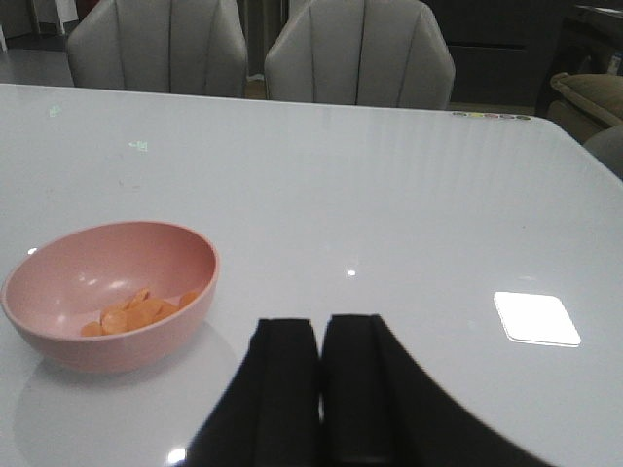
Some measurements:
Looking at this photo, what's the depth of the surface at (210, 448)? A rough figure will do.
I'd estimate 74 mm.

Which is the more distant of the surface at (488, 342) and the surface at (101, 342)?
The surface at (488, 342).

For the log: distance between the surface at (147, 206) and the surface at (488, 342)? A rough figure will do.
Around 375 mm, point to point.

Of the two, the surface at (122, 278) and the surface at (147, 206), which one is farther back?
The surface at (147, 206) is deeper.

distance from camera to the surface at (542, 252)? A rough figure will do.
Close to 473 mm.

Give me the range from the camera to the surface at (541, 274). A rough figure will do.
I'd estimate 443 mm.

